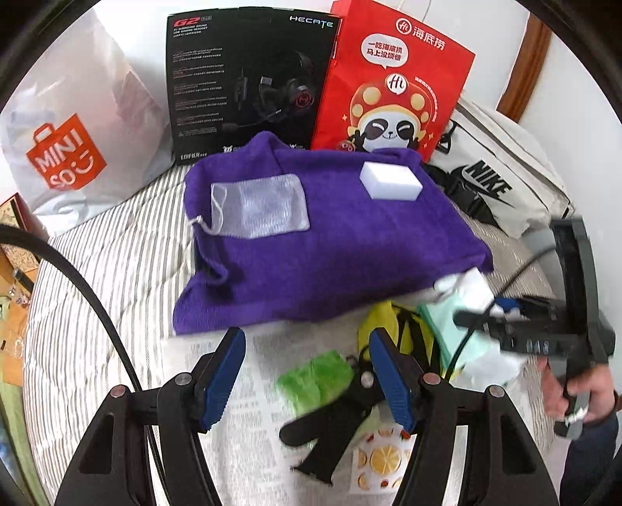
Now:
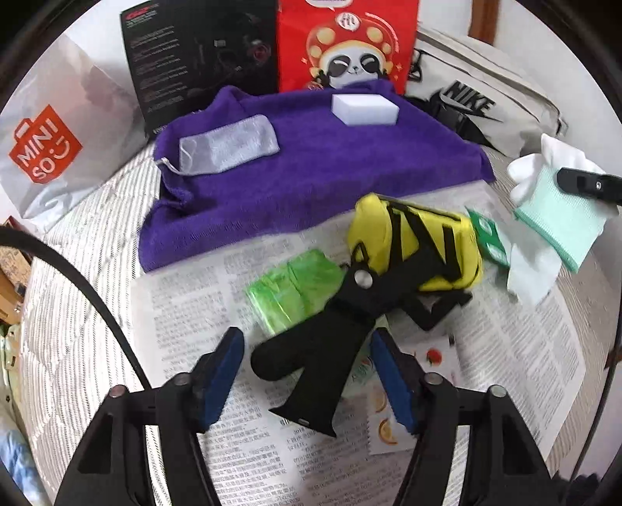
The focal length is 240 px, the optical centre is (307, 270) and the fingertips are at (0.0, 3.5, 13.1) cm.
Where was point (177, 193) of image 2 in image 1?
[213, 266]
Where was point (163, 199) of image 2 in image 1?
[200, 274]
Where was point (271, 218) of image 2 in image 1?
[297, 303]
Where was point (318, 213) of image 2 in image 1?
[338, 302]
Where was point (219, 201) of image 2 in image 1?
[248, 275]
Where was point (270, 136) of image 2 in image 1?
[301, 207]
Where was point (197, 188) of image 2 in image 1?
[227, 255]
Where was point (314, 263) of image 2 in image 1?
[331, 364]
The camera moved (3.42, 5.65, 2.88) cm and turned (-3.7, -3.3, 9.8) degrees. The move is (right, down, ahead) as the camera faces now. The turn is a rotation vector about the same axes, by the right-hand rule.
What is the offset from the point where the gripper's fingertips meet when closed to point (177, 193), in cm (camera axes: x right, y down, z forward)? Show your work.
Match in image 1: (213, 266)
Lens distortion: too large to triangulate
Depth ≈ 16.3 cm
Right of the camera ≈ -10.3 cm
Down from the camera ≈ -6.1 cm
Offset = (right, down, depth) - fingertips = (-10.3, -6.1, 16.3) - (0.0, 3.5, 13.1) = (-10.3, -9.6, 3.2) cm
Between the fingers? no
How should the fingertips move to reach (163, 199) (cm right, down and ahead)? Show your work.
Match in image 1: (200, 274)
Lens distortion: too large to triangulate
Depth ≈ 14.4 cm
Right of the camera ≈ -10.4 cm
Down from the camera ≈ -5.1 cm
Offset = (right, down, depth) - fingertips = (-10.4, -5.1, 14.4) - (0.0, 3.5, 13.1) = (-10.4, -8.6, 1.3) cm
Between the fingers? no
